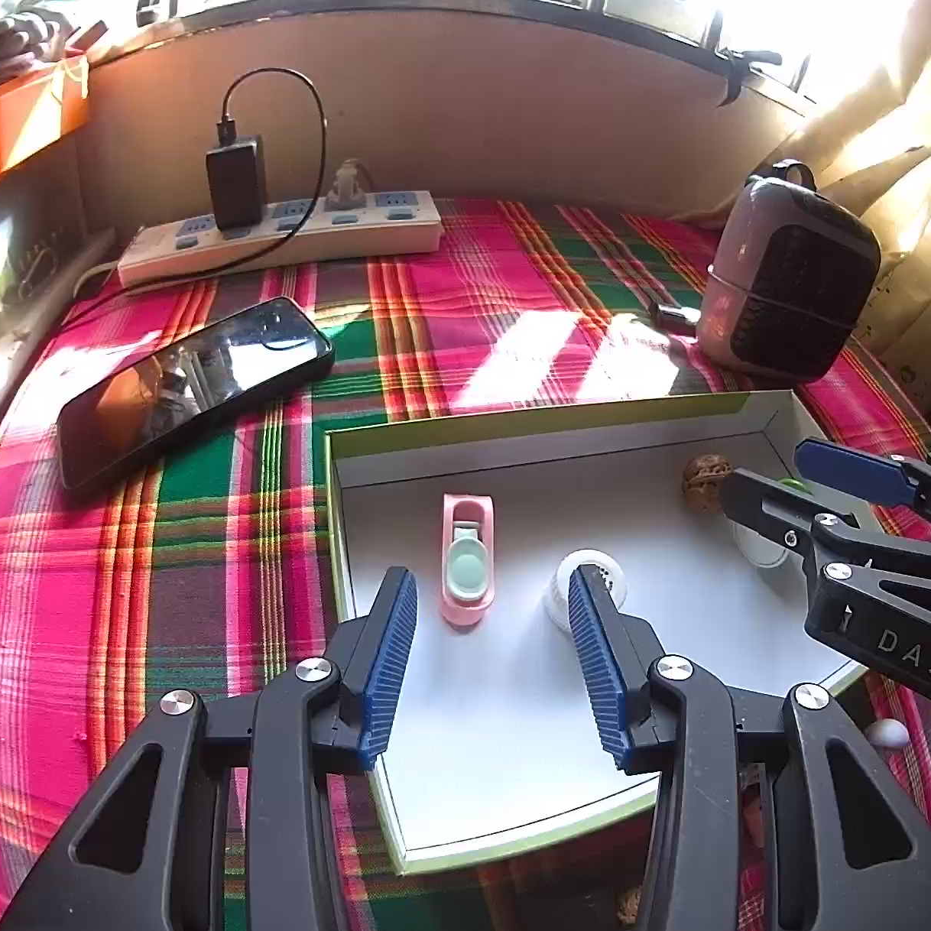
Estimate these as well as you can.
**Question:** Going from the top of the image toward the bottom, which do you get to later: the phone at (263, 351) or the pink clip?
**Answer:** the pink clip

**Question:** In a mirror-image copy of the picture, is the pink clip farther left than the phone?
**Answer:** yes

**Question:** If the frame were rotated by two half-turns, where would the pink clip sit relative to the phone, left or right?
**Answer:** right

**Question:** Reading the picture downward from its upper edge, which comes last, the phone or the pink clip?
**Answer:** the pink clip

